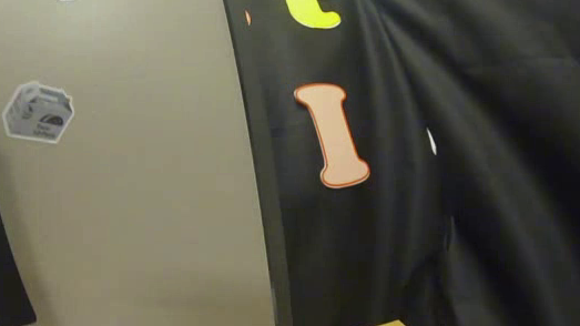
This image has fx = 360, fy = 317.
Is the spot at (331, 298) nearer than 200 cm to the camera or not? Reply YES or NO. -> YES
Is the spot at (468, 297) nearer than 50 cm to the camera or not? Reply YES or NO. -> NO
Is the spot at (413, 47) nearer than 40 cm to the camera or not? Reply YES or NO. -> NO
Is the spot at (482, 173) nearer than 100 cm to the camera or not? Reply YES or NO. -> YES
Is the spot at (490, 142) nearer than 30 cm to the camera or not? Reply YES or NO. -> NO
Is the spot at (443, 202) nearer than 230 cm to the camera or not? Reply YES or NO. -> YES
